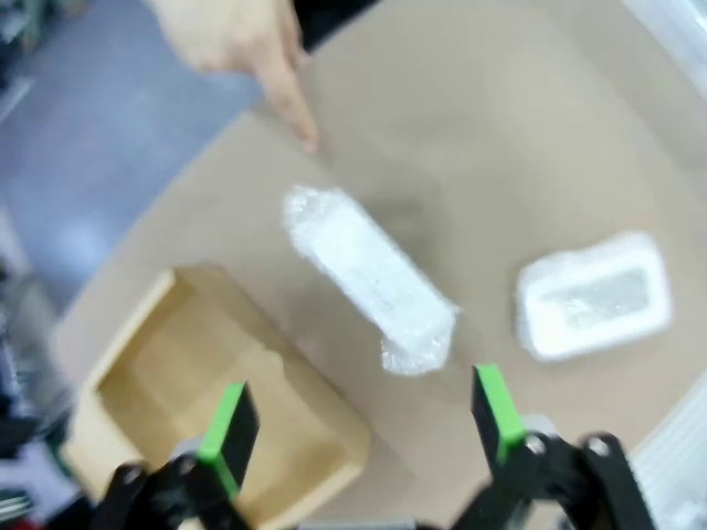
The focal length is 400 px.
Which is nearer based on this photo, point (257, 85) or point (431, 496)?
point (431, 496)

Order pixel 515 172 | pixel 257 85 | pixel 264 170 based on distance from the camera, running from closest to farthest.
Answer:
pixel 515 172 < pixel 264 170 < pixel 257 85

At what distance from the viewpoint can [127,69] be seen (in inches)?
55.29

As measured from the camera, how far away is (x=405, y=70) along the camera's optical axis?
0.386 m

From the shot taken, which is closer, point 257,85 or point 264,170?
point 264,170

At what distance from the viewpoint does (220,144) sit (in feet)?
1.342

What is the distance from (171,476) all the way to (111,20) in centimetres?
216.6

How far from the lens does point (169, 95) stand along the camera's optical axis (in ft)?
4.533

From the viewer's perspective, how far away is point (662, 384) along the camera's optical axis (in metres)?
0.361

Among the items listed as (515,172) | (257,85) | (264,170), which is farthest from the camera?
(257,85)

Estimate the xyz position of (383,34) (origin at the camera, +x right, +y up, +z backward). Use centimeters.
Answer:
(3.0, 26.0, -38.8)

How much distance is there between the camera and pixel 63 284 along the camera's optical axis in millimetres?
1443

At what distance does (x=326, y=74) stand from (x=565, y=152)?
26.7cm

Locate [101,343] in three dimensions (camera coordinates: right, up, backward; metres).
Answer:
(-0.326, -0.092, -0.435)

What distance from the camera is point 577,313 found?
319 millimetres

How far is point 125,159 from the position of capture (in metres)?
1.404

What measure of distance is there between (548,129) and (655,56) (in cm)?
21.3

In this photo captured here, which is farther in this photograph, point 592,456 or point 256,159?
point 256,159

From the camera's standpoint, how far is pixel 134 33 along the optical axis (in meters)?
1.398

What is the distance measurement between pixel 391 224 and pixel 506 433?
0.308 metres

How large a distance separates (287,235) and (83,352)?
12.88 inches

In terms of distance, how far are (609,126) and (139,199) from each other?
5.024 feet

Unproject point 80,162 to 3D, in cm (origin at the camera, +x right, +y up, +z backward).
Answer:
(-122.4, 48.0, -143.5)
